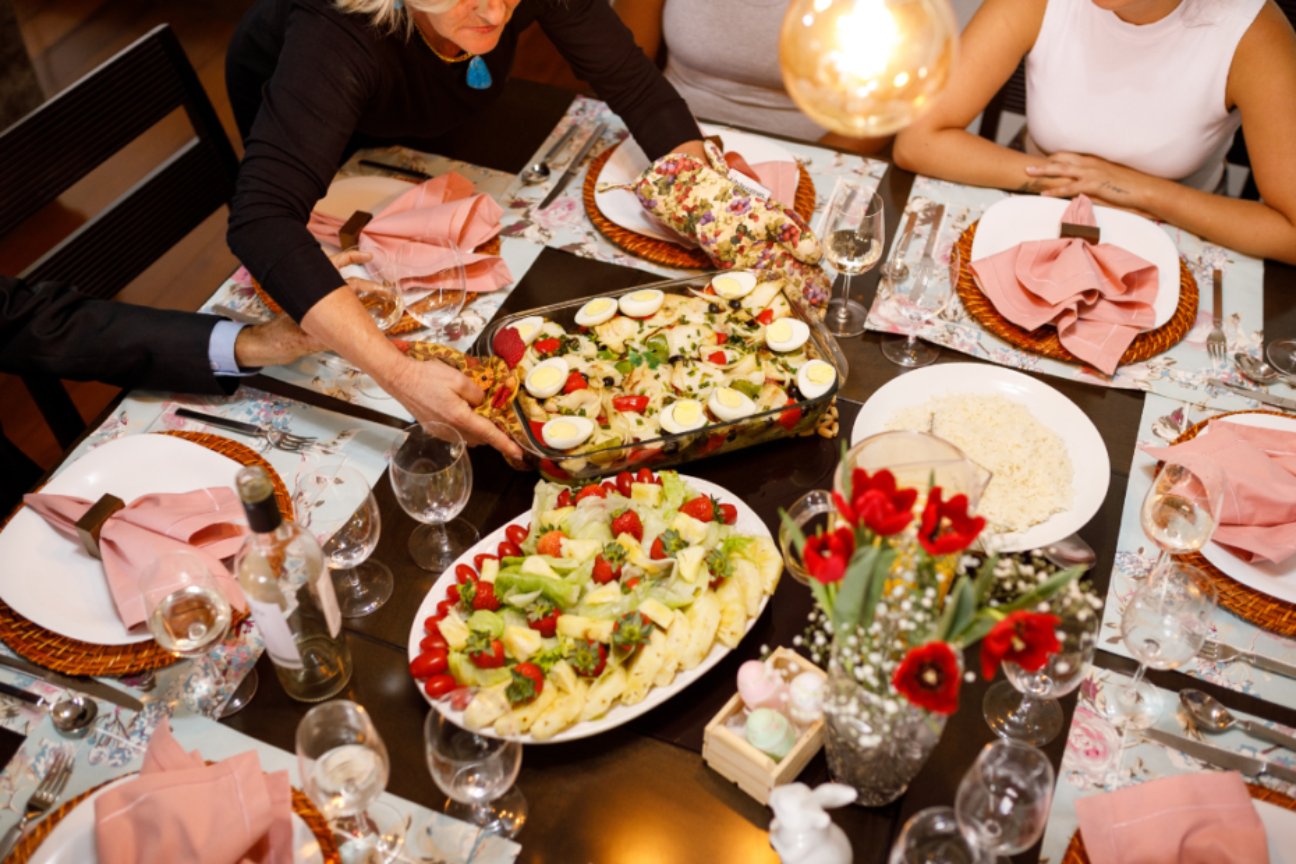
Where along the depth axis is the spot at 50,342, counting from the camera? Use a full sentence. Relative to the camera, the spot at 50,342 sits at a depth of 56.8 in.
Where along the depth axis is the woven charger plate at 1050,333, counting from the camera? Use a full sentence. Relative to the camera, the woven charger plate at 1050,333 sits at a depth of 62.3 in.
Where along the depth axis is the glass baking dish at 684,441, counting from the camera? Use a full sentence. Relative to the camera, the glass baking dish at 684,441 sits at a depth of 54.1 in.
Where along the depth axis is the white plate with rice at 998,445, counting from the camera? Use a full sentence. Relative to the camera, the white plate with rice at 998,445 sits at a depth of 55.7 in.
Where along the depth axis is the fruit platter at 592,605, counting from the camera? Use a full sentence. Relative to the camera, the fruit platter at 592,605 sits at a depth of 48.1 in.
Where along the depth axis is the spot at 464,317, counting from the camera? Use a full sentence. Relative to the camera, the spot at 464,317 sits at a depth of 63.9 in.
